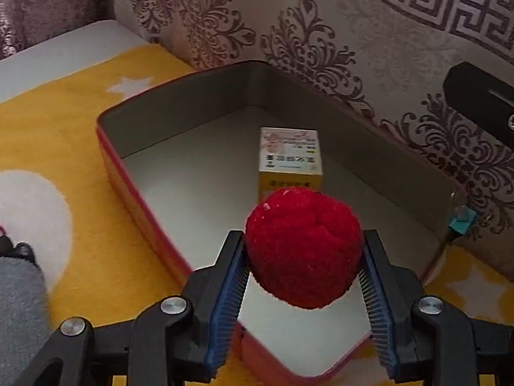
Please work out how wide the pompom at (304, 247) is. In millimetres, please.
39 mm

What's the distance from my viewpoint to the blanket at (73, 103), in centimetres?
33.0 cm

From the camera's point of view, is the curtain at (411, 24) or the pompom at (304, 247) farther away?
The curtain

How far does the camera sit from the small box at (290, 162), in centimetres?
24.5 cm

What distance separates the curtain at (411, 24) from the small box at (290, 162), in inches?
4.9 in

